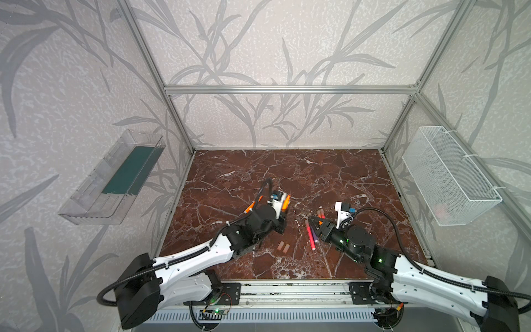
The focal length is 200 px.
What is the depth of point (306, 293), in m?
0.768
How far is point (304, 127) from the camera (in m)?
1.173
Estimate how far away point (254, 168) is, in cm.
114.5
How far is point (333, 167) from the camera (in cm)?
115.6
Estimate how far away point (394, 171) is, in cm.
119.0
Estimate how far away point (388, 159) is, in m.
1.251
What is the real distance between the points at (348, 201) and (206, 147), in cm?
89.0
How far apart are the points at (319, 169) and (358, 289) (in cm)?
59.3
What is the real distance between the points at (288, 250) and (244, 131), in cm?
69.4
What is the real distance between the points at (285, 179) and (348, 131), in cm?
47.4
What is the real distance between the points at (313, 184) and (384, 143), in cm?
54.6
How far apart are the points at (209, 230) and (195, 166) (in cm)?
40.8
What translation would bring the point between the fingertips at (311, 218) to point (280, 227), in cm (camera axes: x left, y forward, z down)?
11.4, -5.6, 1.9
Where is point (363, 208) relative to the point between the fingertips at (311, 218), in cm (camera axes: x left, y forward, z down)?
-17.2, -4.7, -4.4
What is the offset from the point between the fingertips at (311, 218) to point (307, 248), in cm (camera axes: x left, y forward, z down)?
-0.2, 11.7, 15.8
